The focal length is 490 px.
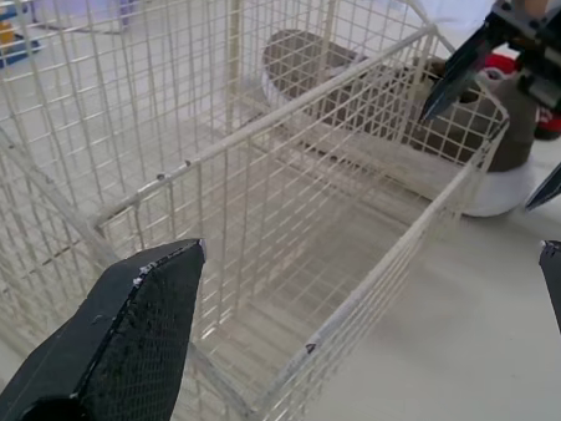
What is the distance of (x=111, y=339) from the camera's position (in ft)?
0.208

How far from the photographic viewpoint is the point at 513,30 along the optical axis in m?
0.245

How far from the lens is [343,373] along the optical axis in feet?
0.886

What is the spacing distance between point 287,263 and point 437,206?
0.132m

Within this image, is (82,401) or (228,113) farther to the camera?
(228,113)

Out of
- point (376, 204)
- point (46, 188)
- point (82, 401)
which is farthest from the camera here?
point (376, 204)

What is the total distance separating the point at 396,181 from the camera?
0.390 meters

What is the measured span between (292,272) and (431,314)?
0.094 meters

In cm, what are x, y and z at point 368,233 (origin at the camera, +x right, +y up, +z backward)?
(6.5, -1.7, -35.8)

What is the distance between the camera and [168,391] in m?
0.081

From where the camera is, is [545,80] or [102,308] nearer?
[102,308]

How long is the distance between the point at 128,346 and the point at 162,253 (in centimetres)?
2.1

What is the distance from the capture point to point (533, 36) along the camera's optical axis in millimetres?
238

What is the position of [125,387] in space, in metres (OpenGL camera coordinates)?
(-0.021, -0.024, -0.067)

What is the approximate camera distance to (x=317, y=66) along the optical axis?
396 millimetres

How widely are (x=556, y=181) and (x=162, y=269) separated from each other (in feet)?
0.757

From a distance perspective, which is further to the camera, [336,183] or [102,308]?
[336,183]

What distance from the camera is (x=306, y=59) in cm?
39.7

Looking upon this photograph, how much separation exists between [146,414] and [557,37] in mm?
253

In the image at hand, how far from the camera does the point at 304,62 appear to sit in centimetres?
39.6

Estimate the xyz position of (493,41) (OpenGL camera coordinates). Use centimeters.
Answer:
(11.3, 9.0, -25.1)

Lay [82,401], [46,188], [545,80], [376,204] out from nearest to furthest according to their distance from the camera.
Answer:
[82,401], [46,188], [545,80], [376,204]

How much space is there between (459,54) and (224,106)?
235 millimetres
